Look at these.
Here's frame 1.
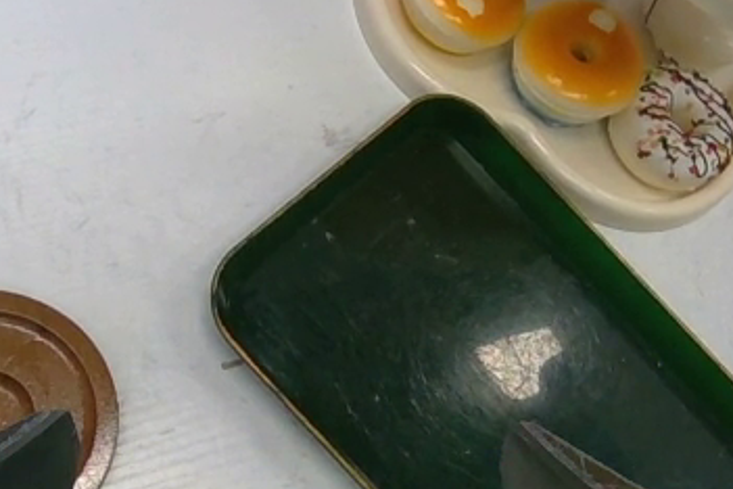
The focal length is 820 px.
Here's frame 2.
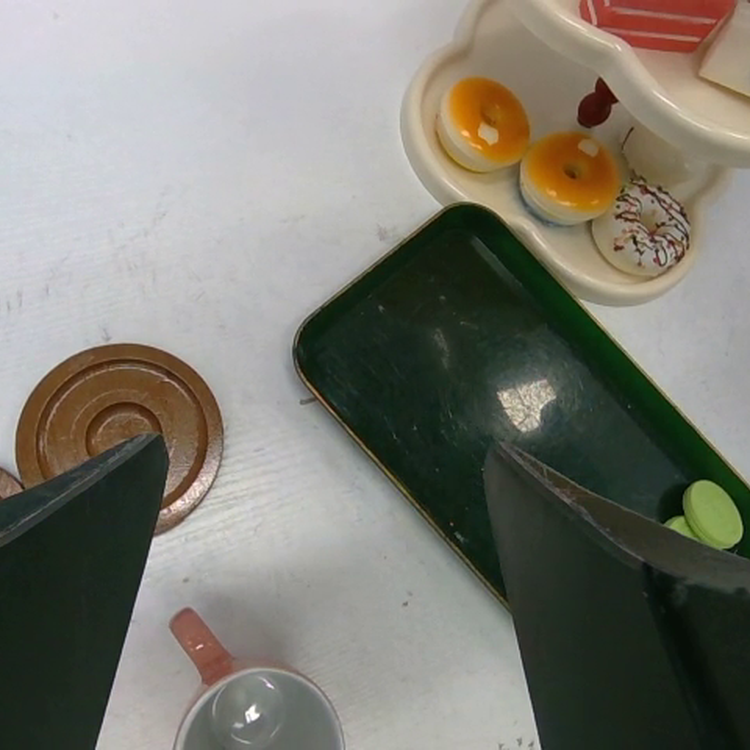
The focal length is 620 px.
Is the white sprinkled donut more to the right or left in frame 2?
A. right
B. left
A.
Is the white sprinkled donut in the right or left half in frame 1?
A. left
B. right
B.
